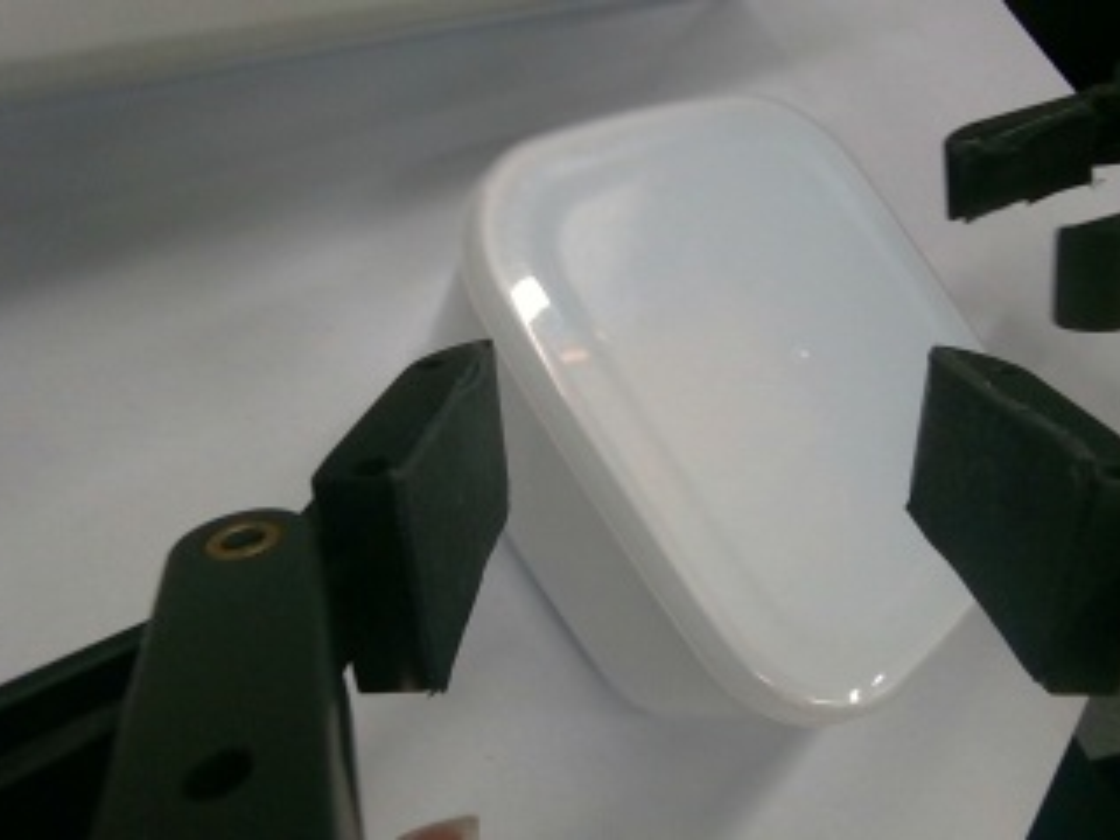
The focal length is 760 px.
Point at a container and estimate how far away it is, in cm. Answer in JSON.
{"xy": [708, 390], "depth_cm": 14.2}
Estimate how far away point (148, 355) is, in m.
0.16
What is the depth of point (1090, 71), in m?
0.56
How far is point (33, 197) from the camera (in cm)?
15.8
